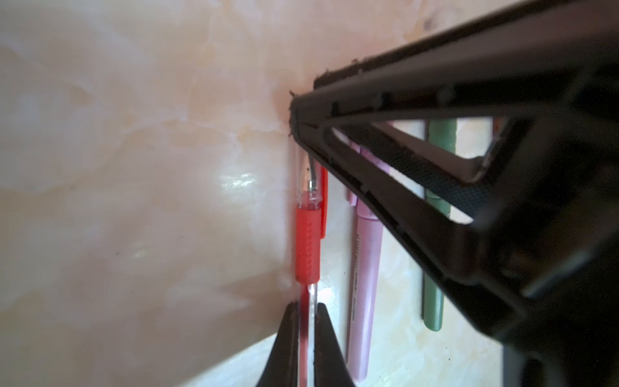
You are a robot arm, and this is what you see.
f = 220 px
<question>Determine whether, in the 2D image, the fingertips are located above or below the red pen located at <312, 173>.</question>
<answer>below</answer>
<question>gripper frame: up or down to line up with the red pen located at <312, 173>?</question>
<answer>up</answer>
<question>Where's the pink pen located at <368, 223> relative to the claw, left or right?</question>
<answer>right</answer>
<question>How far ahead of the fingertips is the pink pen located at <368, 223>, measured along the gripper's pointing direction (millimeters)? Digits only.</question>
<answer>19</answer>
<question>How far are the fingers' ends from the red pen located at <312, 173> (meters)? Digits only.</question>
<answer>0.057</answer>
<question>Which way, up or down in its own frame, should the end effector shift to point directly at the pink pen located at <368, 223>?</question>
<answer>up</answer>
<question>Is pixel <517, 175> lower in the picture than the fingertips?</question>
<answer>no</answer>
